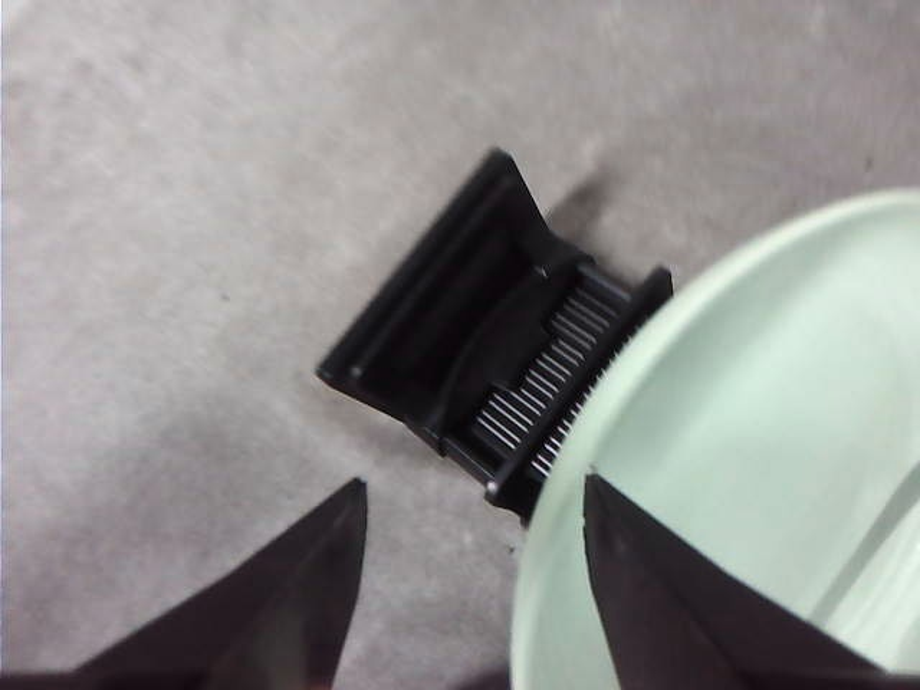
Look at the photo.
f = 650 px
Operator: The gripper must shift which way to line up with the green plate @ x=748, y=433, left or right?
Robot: right
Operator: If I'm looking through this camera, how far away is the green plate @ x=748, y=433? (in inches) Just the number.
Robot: 6.6
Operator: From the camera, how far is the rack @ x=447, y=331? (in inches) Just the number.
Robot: 10.8
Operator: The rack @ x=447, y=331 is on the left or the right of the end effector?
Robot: left
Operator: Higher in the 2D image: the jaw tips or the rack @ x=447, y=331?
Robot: the rack @ x=447, y=331
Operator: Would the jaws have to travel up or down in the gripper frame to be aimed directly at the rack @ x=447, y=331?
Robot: down
